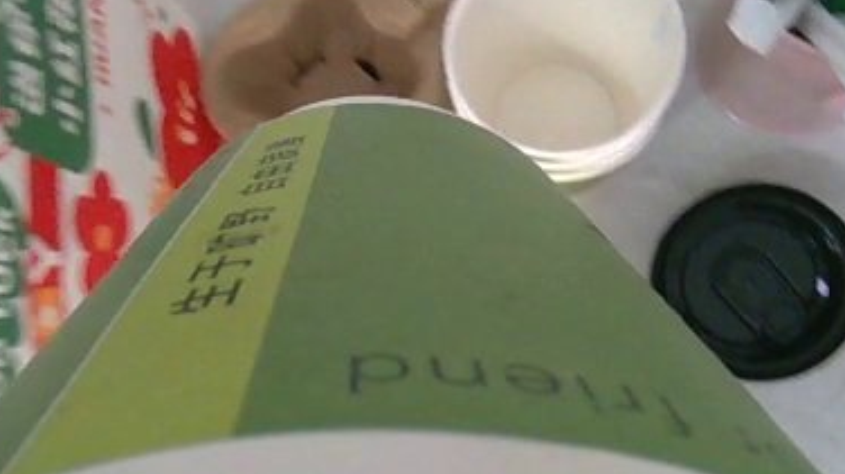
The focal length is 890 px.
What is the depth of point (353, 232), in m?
0.09
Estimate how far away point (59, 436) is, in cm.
6.2
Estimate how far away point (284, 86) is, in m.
0.46
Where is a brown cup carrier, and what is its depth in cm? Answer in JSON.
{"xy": [340, 28], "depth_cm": 45.6}
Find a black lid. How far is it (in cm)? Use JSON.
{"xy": [758, 263], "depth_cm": 41.3}
